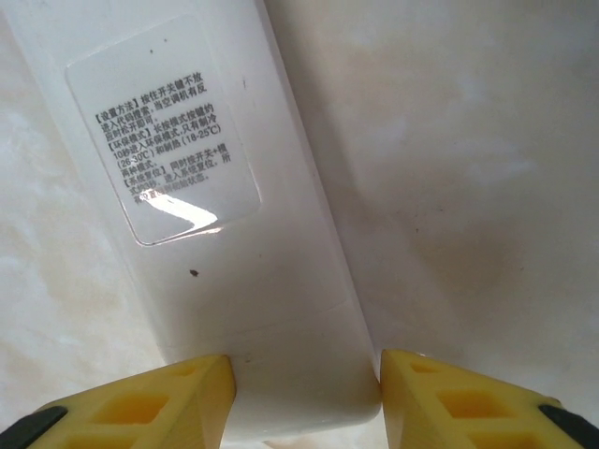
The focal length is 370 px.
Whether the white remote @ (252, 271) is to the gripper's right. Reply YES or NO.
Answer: NO
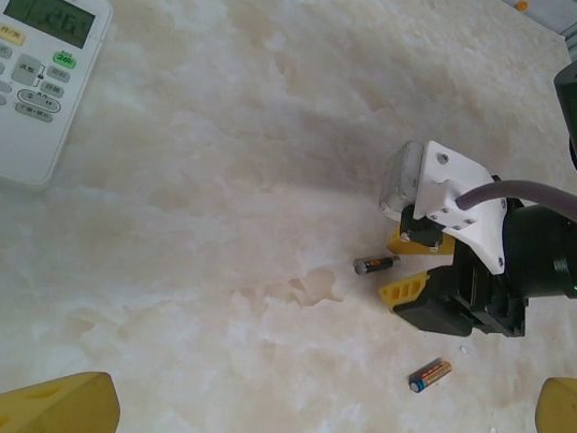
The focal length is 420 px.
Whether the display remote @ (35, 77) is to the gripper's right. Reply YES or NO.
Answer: NO
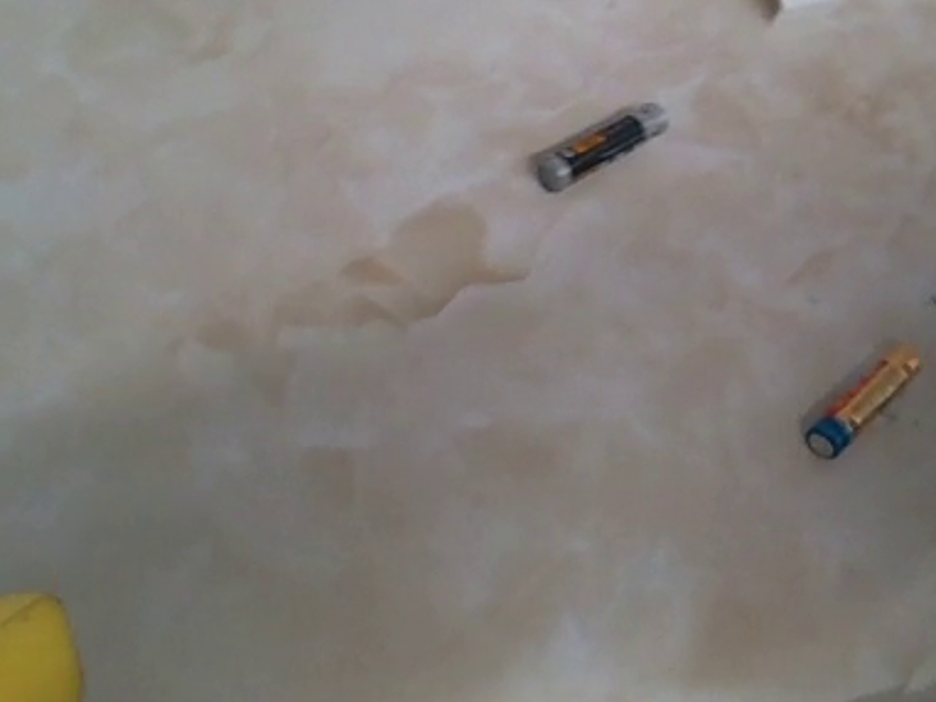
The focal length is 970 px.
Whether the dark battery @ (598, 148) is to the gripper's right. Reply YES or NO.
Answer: YES
